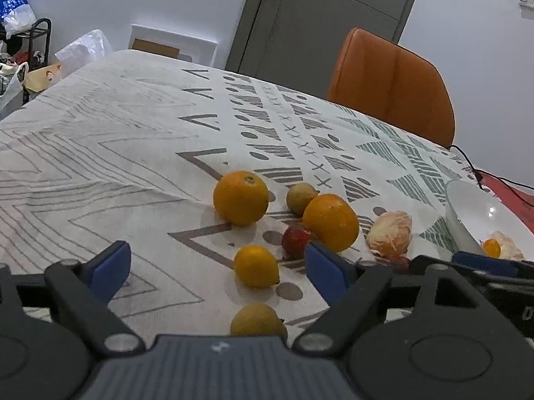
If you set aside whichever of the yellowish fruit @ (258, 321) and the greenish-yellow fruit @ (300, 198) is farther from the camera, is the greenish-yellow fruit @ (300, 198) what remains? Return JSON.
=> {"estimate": "no"}
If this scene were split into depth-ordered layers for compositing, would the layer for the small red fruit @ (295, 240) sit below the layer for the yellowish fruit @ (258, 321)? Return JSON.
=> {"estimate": "yes"}
